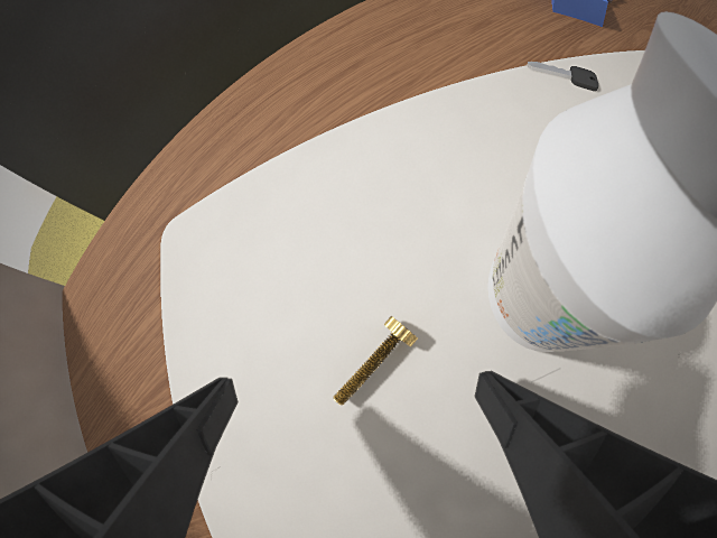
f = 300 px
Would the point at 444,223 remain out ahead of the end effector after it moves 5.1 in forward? Nope
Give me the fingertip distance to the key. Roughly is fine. About 9 in
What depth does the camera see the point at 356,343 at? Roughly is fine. About 5 in
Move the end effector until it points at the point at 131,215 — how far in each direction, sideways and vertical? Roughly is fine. Left 8 in; up 2 in
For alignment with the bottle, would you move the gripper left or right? Right
